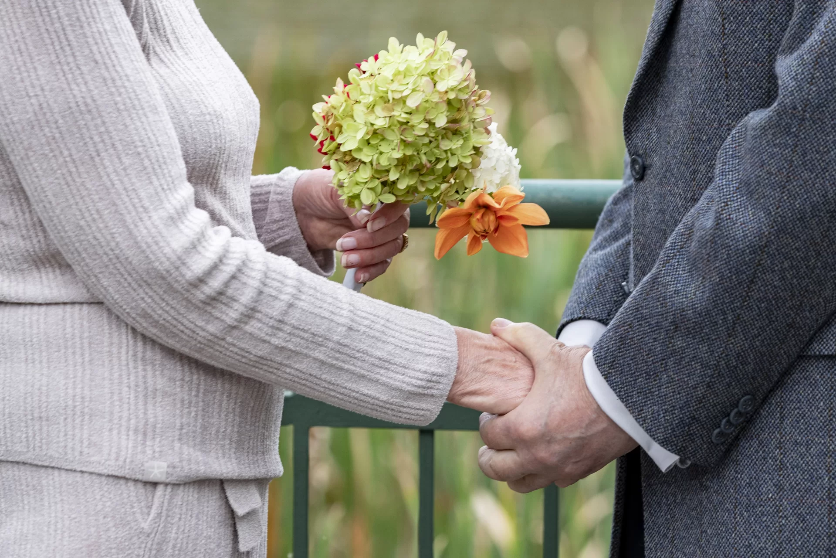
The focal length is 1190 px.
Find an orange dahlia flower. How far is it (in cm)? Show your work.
Location: (490, 222)
Edges: (435, 234), (545, 212)
Apparent size = sqrt((545 - 435)^2 + (234 - 212)^2) = 112 px
Real size ≈ 7.6 cm
Distance from the camera = focal length * real size / apparent size = 1190 * 7.6 / 112 = 80.8 cm
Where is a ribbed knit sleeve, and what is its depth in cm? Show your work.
Location: (284, 221)
Edges: (258, 175), (325, 276)
Apparent size = sqrt((325 - 258)^2 + (276 - 175)^2) = 121 px
Real size ≈ 9.5 cm
Distance from the camera = focal length * real size / apparent size = 1190 * 9.5 / 121 = 93.4 cm
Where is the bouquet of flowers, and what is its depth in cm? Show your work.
Location: (425, 144)
Edges: (349, 73), (527, 248)
Apparent size = sqrt((527 - 349)^2 + (248 - 73)^2) = 250 px
Real size ≈ 16.2 cm
Distance from the camera = focal length * real size / apparent size = 1190 * 16.2 / 250 = 77.1 cm
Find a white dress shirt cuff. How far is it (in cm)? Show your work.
Location: (609, 396)
Edges: (569, 323), (665, 472)
Apparent size = sqrt((665 - 569)^2 + (472 - 323)^2) = 177 px
Real size ≈ 11.6 cm
Distance from the camera = focal length * real size / apparent size = 1190 * 11.6 / 177 = 78.0 cm
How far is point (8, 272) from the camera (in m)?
0.72
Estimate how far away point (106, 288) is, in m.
0.70
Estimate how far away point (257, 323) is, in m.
0.73
